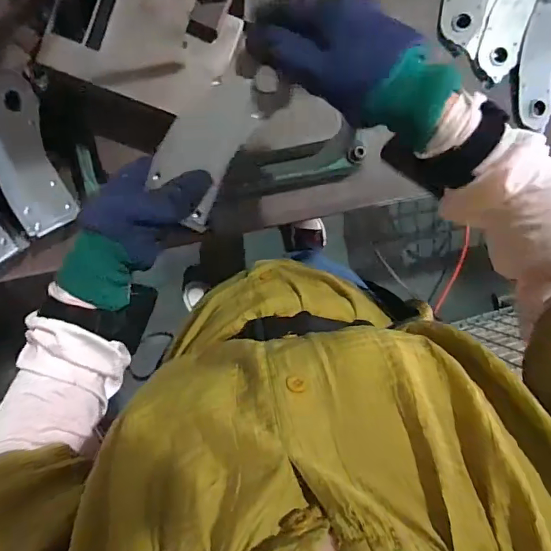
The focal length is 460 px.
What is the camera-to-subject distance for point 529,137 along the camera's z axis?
0.33 metres

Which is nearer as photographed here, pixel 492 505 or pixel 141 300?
pixel 492 505

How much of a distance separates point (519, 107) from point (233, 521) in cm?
67.6

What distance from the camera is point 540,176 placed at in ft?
1.08

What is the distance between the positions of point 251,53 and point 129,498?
0.32 meters

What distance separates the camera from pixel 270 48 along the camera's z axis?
1.177 feet

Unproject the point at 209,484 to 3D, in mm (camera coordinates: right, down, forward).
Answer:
(-33, 106, 232)

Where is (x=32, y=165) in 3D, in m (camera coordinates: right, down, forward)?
(-0.285, -0.129, 0.545)

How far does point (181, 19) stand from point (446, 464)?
0.47 meters

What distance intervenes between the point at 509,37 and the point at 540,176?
423 millimetres

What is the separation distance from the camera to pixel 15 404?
383 mm

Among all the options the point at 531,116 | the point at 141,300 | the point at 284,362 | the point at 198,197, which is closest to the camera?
the point at 284,362

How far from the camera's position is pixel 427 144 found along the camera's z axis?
0.34 meters

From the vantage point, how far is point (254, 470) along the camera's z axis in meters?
0.23

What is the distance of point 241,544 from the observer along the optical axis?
21.2 cm

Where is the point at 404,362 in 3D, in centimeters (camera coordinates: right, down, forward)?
(7.7, 5.2, 27.3)

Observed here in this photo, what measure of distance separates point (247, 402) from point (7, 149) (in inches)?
17.80

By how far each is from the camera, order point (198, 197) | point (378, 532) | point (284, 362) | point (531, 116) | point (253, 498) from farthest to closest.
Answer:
point (531, 116) → point (198, 197) → point (284, 362) → point (253, 498) → point (378, 532)

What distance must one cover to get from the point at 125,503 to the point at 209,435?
5.2 centimetres

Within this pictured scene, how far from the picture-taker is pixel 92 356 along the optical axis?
40.1 cm

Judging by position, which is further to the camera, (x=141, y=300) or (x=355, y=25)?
(x=141, y=300)

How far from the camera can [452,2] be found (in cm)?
63.8

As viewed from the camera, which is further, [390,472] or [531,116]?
[531,116]
